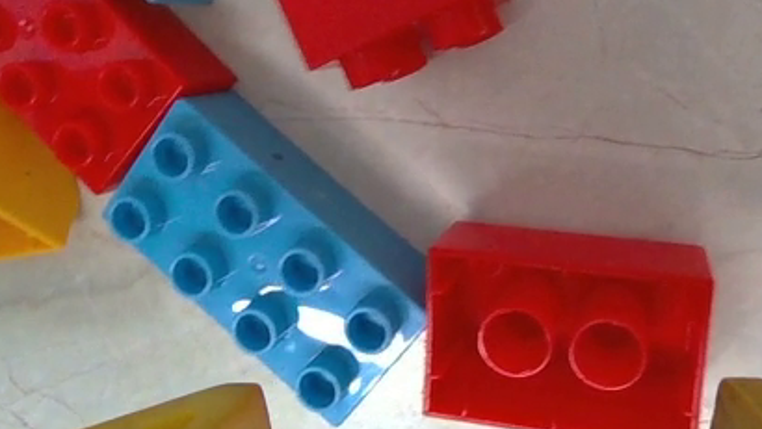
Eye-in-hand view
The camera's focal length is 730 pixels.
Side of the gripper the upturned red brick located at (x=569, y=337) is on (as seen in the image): right
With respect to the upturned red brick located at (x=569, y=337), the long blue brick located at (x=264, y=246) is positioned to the left in the frame.
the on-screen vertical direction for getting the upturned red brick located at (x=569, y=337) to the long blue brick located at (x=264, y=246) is up
